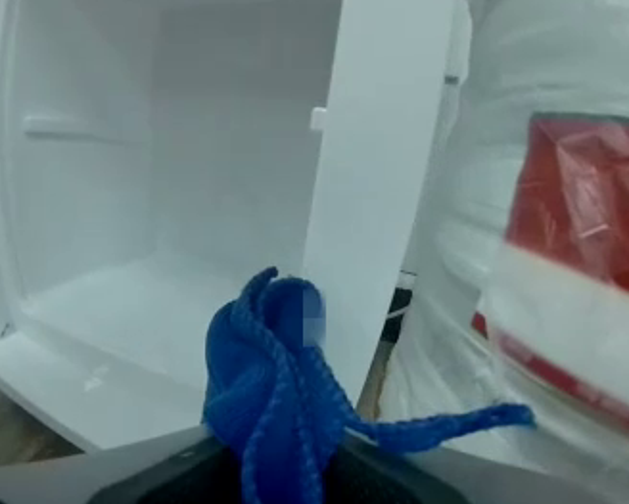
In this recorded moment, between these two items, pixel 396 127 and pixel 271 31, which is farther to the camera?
pixel 271 31

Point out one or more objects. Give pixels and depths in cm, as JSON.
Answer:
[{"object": "open cabinet", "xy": [156, 117], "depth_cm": 25.8}]

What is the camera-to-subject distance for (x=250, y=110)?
9.96 inches

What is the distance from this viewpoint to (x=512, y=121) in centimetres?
11.8

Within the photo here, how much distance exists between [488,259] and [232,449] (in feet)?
0.445

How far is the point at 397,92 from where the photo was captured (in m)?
0.092

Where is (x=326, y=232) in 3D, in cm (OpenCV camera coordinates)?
(0.5, -0.7, 11.1)

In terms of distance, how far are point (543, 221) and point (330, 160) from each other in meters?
0.091

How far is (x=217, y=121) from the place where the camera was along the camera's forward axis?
0.849 ft

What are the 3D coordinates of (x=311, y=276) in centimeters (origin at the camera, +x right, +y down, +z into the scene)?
(-0.1, 1.0, 11.7)

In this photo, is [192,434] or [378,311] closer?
[192,434]

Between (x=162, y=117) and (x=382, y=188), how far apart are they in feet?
0.856

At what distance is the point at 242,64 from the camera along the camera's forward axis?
9.43 inches

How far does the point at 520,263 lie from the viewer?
0.114m

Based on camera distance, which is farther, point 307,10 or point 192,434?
point 307,10

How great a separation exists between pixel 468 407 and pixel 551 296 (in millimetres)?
69

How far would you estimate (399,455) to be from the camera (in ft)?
0.235

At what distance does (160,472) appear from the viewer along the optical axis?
2.16 inches
